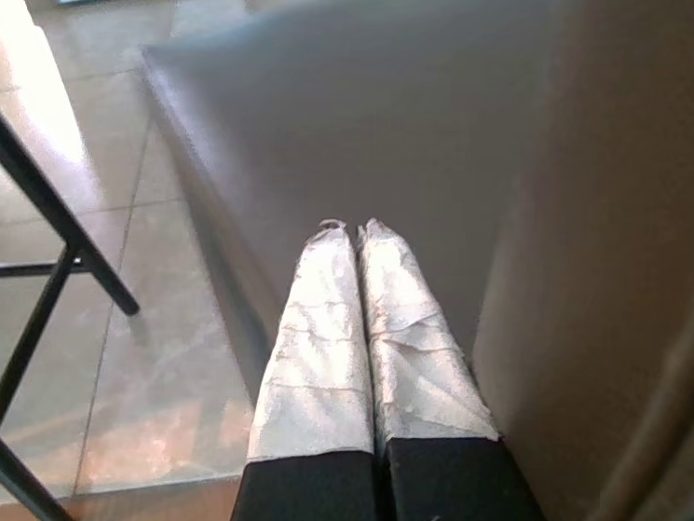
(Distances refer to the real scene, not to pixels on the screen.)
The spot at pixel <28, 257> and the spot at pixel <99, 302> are 22.0 centimeters apart.
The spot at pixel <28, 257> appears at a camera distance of 109.7 centimeters.
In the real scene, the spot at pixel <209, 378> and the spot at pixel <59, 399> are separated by 22.8 centimeters, point to point.
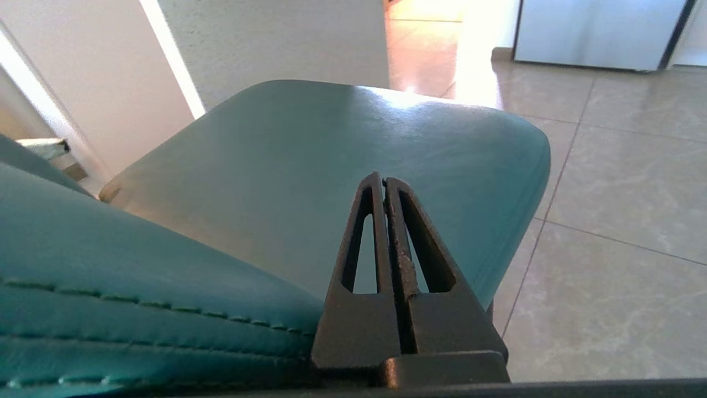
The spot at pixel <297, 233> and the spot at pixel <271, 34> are 50.4 centimeters apart.
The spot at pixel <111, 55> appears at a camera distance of 132.4 centimeters.
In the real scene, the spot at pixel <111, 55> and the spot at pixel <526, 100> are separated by 168.6 centimeters, point to point.
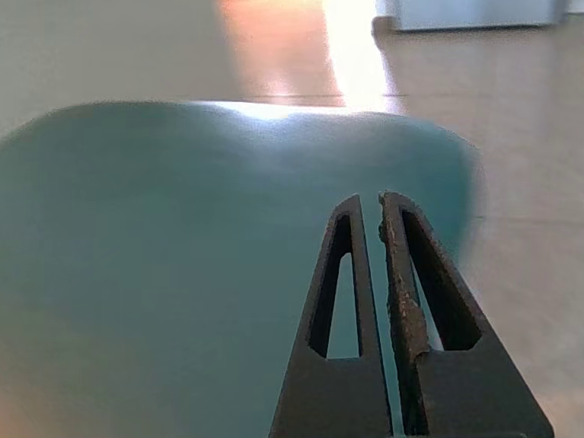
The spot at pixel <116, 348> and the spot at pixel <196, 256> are 6.3 centimeters apart.
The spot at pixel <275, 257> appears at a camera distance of 26.2 centimeters.
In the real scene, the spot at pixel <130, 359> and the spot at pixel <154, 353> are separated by 1.1 centimeters, point to point.
